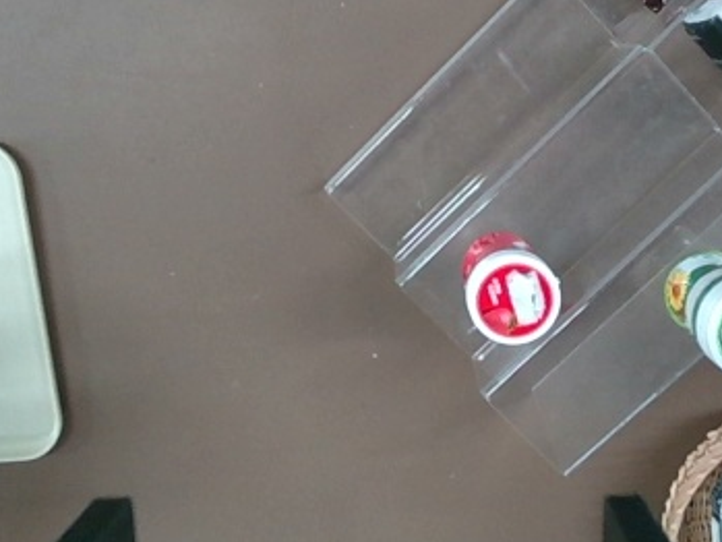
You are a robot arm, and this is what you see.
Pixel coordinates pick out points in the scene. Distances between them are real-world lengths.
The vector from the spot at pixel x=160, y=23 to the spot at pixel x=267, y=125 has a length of 10.6 centimetres.
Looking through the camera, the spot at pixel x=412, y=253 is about 61.4 centimetres away.
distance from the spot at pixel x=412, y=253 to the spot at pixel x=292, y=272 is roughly 9.5 centimetres
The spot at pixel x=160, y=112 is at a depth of 62.1 centimetres.
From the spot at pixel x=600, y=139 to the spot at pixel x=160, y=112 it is 32.9 centimetres.
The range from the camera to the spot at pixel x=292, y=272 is 64.0 centimetres.
